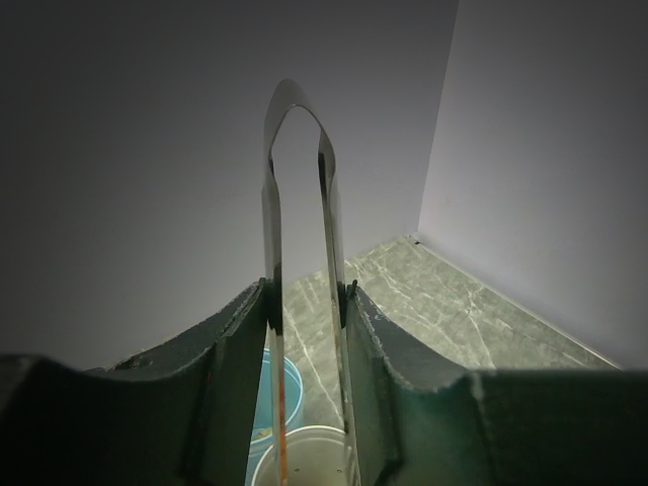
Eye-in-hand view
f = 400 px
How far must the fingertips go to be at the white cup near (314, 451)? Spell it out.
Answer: twenty-seven centimetres
